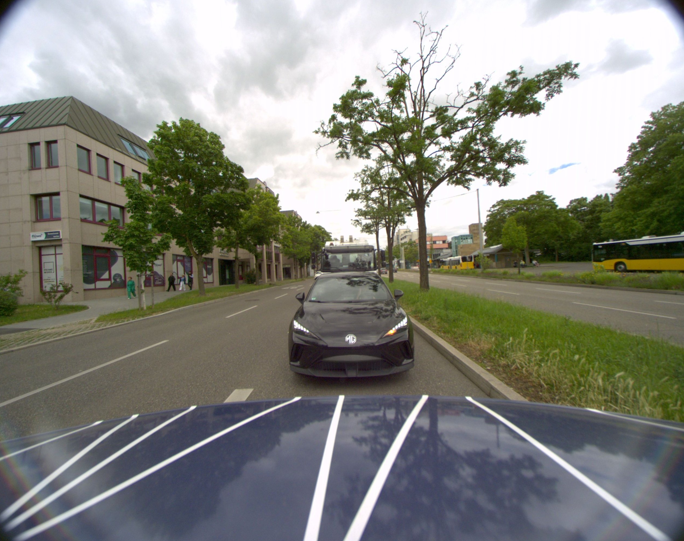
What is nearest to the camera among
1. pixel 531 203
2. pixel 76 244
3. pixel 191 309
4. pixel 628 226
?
pixel 191 309

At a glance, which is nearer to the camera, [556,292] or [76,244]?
[556,292]

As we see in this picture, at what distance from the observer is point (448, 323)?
232 inches

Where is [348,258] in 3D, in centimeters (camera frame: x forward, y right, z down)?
(1076, 27, -51)

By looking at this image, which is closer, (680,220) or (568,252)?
(680,220)

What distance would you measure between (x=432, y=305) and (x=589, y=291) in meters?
12.1

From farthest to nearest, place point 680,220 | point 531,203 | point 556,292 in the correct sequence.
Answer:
point 531,203, point 680,220, point 556,292

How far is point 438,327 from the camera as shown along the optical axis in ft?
19.5

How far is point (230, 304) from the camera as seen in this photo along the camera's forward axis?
45.5ft

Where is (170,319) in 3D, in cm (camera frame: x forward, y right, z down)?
(972, -673, 194)

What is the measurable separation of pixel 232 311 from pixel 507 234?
25195 mm

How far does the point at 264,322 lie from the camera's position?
8536mm

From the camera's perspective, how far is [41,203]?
636 inches

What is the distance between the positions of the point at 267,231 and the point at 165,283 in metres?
10.3

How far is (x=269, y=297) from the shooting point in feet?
55.4

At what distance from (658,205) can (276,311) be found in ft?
113

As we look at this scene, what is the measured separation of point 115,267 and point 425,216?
2205 cm

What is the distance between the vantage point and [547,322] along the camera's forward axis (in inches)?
232

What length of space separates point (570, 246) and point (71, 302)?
86.9 metres

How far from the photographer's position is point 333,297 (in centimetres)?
550

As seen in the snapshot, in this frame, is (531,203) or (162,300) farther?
(531,203)

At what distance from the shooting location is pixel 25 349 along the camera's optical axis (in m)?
6.11

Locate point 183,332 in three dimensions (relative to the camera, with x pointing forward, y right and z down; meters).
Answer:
(7.46, -4.79, 1.86)
